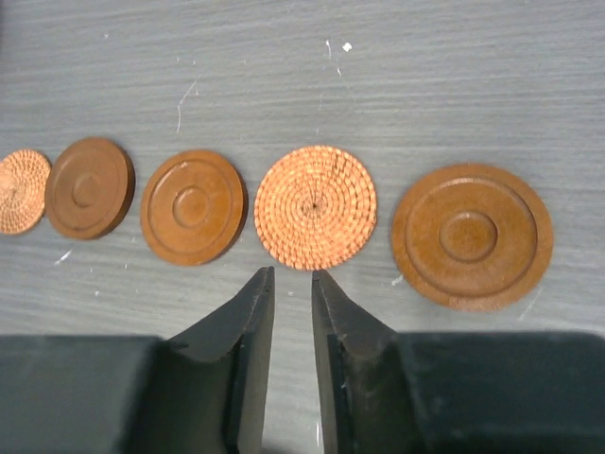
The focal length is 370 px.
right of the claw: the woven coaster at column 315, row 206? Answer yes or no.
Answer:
yes
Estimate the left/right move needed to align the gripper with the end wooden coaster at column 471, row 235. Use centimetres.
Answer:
right 12.9 cm
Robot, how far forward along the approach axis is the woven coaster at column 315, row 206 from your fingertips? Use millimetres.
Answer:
134 mm
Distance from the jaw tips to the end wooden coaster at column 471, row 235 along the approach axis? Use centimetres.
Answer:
9.0 cm
